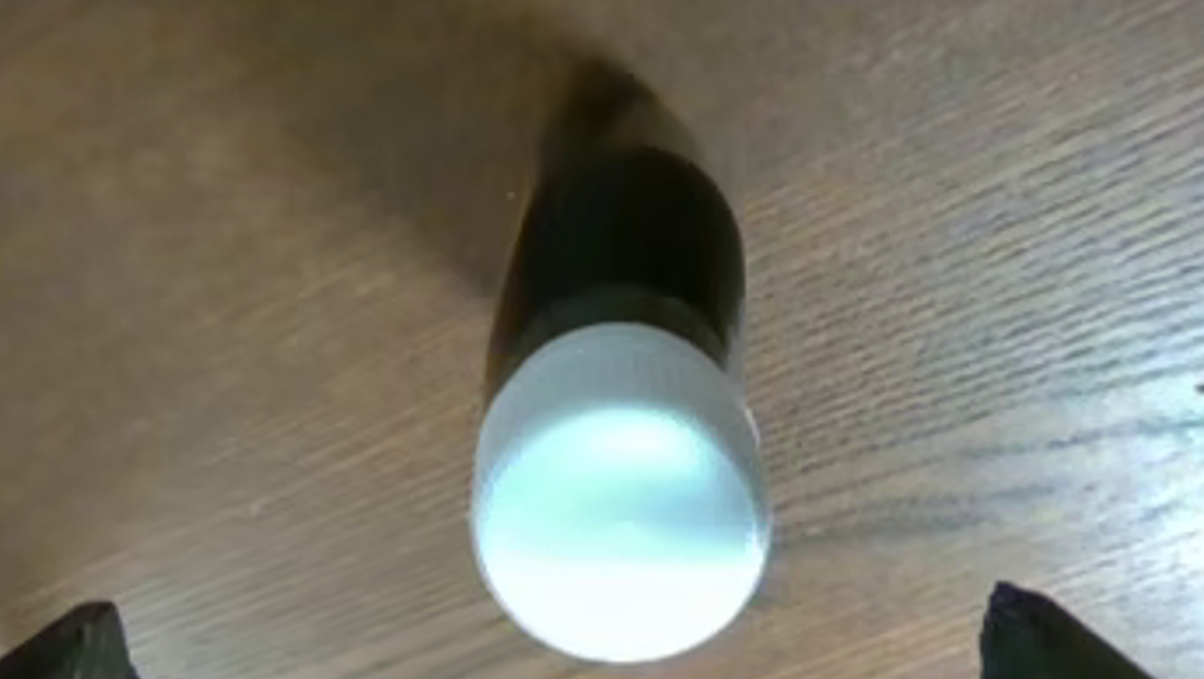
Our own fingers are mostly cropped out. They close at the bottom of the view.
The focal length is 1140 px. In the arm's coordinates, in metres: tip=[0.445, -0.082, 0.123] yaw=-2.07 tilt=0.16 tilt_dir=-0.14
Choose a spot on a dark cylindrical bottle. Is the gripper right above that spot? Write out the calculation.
Dark cylindrical bottle: pixel (617, 477)
Where the gripper would land: (519, 566)
Offset right in the image: about 0.009 m
Offset up in the image: about 0.010 m
Image right, in the arm's axes = (cos(yaw), sin(yaw)) = (cos(-2.07), sin(-2.07)) = (-0.479, -0.878)
Image up, in the arm's axes = (-sin(yaw), cos(yaw)) = (0.878, -0.479)
Move = offset right * image right + offset up * image up = 0.009 * (-0.479, -0.878) + 0.010 * (0.878, -0.479) = (0.004, -0.013) m
New position = tip + move = (0.445, -0.082) + (0.004, -0.013) = (0.449, -0.095) m
Distance to move = sqrt(0.004^2 + (-0.013)^2) = 0.014 m
Lined up (within 0.02 m)? 0.014 < 0.02, so yes
